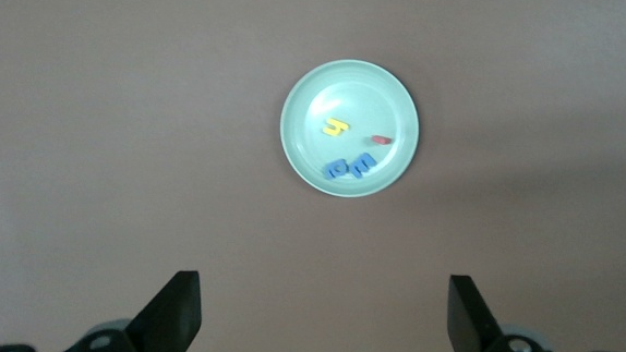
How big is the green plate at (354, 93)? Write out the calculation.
True size ≈ 20.0 cm
Edge pixels: (280, 128), (418, 128)
Apparent size = 418 − 280 = 138 px
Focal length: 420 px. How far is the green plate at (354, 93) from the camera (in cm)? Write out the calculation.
Distance from the camera = focal length × true size ÷ apparent size = 420 × 20.0 ÷ 138 = 60.9 cm
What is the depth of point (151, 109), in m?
0.65
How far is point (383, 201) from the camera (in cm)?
64.7
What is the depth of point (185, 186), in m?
0.66
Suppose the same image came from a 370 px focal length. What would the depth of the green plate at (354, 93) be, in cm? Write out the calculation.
Distance from the camera = focal length × true size ÷ apparent size = 370 × 20.0 ÷ 138 = 53.6 cm
